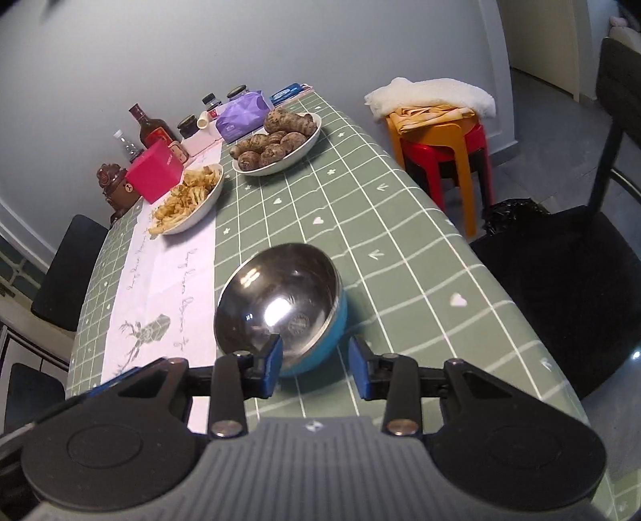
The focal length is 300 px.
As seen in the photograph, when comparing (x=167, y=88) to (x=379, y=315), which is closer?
(x=379, y=315)

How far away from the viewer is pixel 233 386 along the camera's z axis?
0.074 meters

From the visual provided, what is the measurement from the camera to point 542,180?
42.27 inches

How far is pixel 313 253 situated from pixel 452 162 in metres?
0.718

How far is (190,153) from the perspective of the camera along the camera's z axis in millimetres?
806

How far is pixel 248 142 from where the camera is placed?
525mm

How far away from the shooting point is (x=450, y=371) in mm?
81

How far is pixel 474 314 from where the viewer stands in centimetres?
24.0

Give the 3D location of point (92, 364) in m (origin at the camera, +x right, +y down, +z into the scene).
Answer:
(-0.447, 0.186, 0.456)

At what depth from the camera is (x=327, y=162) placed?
1.545 ft

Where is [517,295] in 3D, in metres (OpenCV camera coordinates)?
(0.409, 0.051, 0.508)

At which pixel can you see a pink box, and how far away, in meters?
(154, 172), 0.686 meters

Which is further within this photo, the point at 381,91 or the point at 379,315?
the point at 381,91

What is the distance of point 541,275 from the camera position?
503 millimetres

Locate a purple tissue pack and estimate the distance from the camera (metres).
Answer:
(242, 114), 0.676 metres

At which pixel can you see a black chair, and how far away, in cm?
(569, 256), 49.1 cm

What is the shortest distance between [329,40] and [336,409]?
981 mm

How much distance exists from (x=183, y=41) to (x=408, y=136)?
0.731 metres

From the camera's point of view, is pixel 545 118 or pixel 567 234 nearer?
pixel 567 234

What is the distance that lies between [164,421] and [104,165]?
101.8 cm
